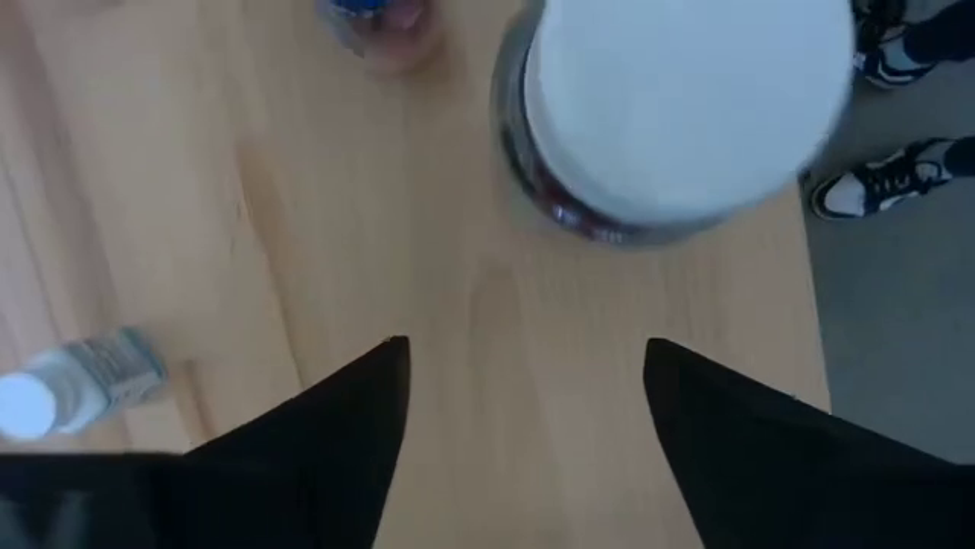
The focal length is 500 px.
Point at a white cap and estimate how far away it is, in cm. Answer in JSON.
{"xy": [28, 397], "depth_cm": 27.0}
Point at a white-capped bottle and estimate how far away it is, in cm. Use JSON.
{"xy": [89, 378], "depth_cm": 29.3}
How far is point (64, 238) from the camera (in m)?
0.345
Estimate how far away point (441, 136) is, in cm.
19.1
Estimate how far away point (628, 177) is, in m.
0.087
